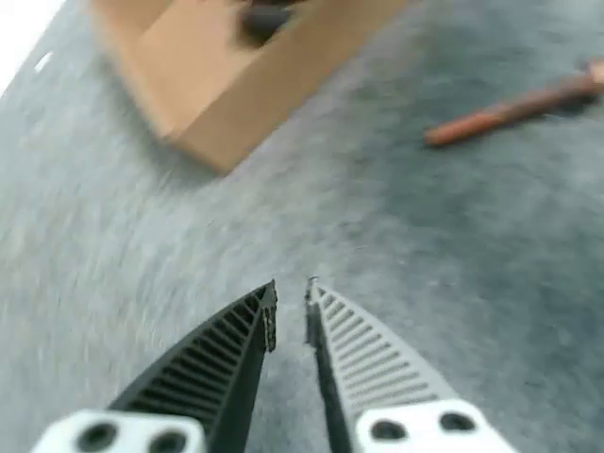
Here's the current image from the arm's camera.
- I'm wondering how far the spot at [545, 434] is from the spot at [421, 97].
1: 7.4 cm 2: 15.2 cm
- 2
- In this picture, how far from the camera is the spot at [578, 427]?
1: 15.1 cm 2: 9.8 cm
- 1
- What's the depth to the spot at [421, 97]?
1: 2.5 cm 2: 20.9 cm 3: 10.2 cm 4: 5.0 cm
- 2
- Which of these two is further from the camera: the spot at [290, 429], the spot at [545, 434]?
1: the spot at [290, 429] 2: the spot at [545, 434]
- 1
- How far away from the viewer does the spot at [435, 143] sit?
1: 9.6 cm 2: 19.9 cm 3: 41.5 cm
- 2
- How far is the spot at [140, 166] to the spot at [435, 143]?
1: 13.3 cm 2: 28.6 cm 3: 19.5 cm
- 3
